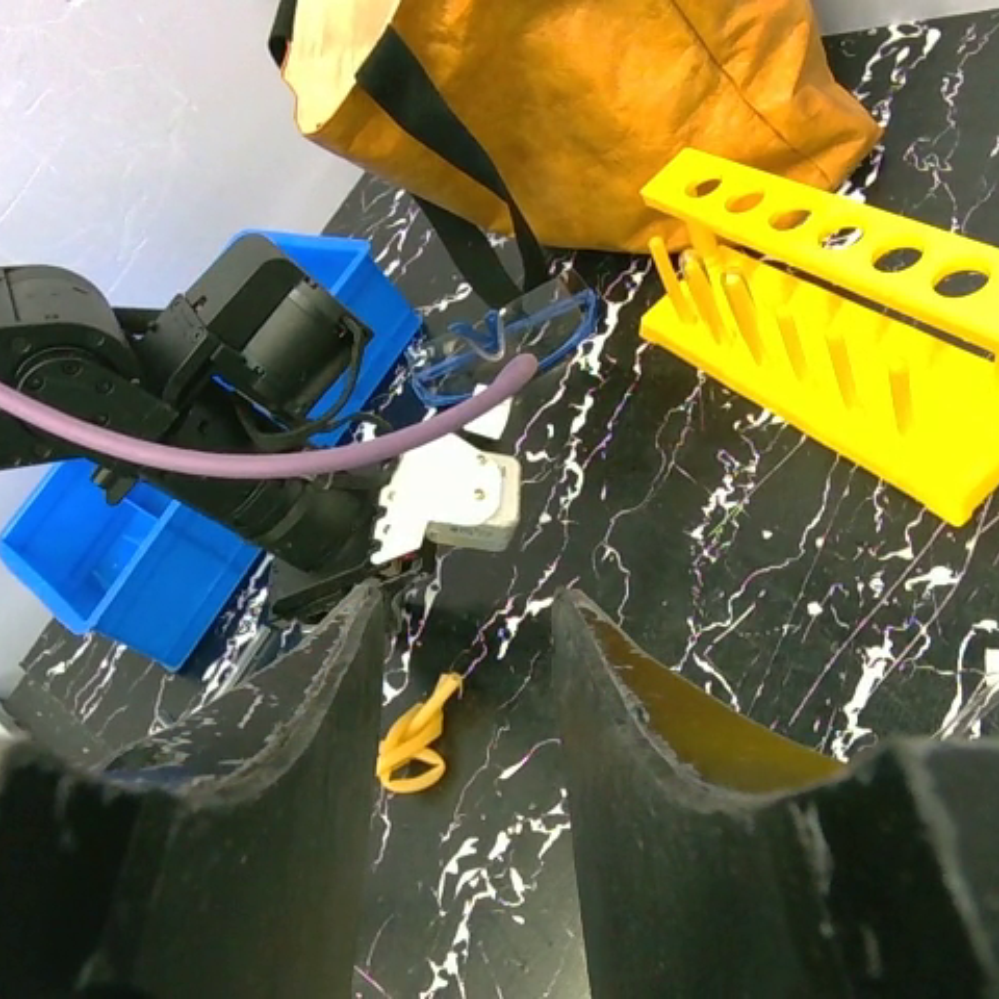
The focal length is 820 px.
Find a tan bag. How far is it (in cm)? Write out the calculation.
Location: (581, 94)
Edge pixels: (298, 125), (875, 125)
Size in the image = 875 - 298 = 577 px
Physical size ≈ 35.2 cm
Depth = focal length * physical size / size in the image = 820 * 35.2 / 577 = 50.0 cm
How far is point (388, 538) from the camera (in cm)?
39.1
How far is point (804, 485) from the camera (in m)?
0.427
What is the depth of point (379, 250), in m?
0.763
